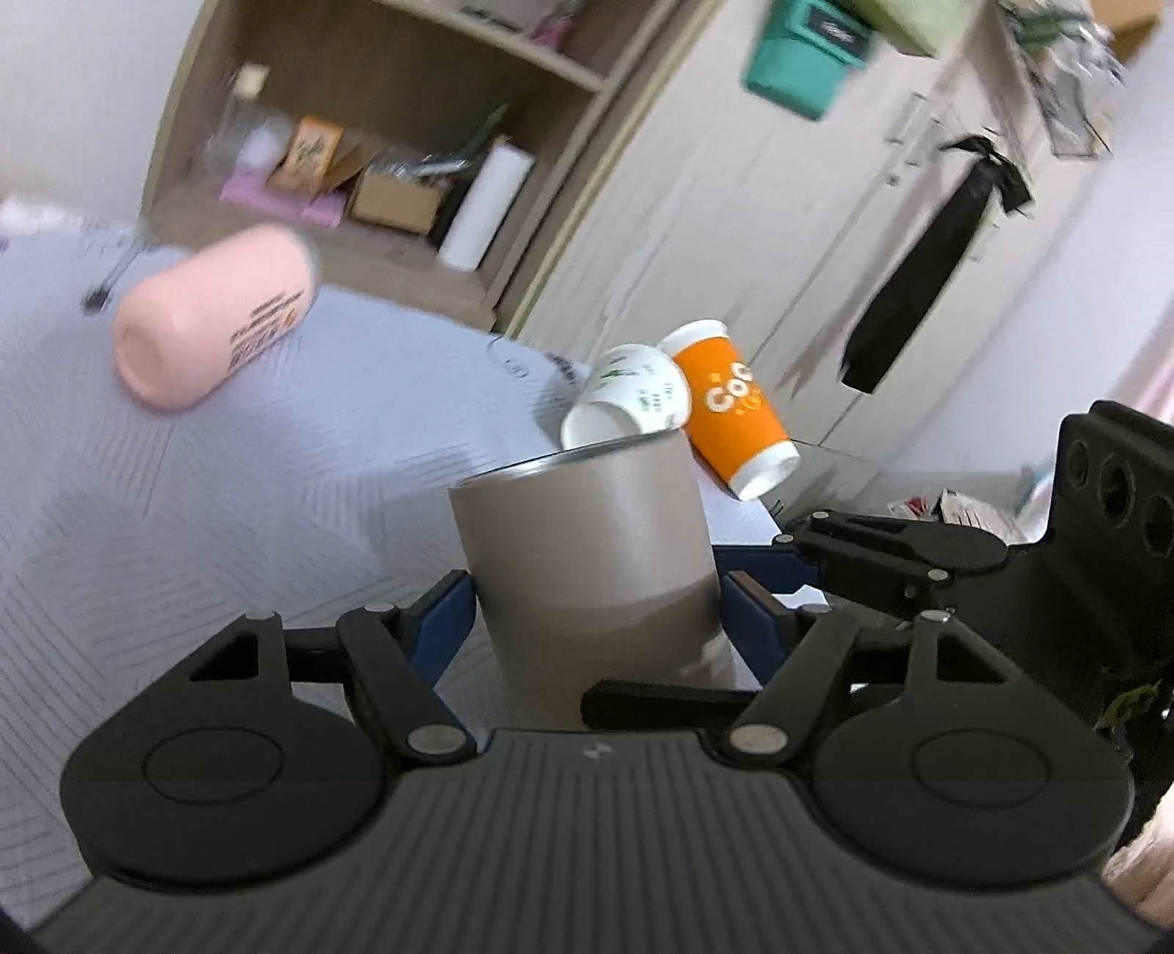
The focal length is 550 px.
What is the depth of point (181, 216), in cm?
45.6
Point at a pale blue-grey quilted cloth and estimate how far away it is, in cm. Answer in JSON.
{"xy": [295, 494], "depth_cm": 20.2}
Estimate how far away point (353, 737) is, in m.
0.06
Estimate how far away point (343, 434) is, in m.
0.24
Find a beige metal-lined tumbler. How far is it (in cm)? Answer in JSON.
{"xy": [588, 555], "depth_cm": 12.0}
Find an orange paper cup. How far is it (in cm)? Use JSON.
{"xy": [735, 428], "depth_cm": 40.5}
